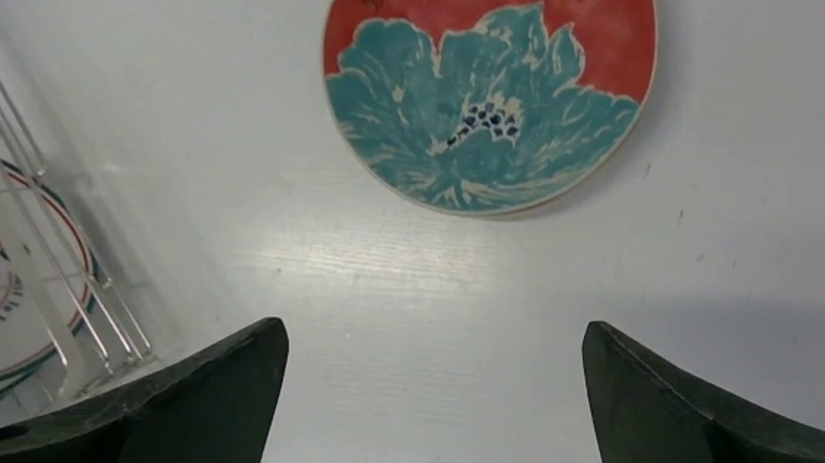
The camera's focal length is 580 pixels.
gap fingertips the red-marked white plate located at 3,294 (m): 0.38
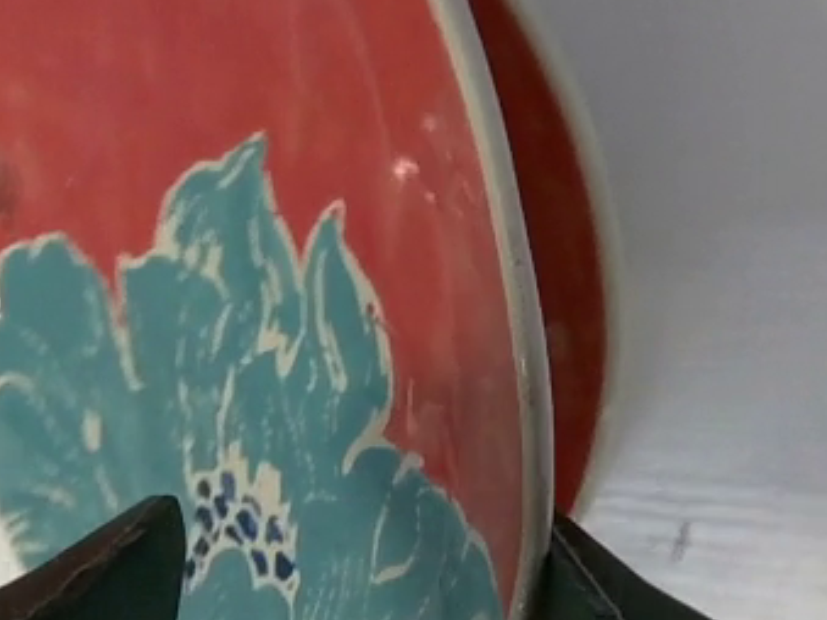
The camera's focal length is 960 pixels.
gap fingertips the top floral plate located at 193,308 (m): 0.07
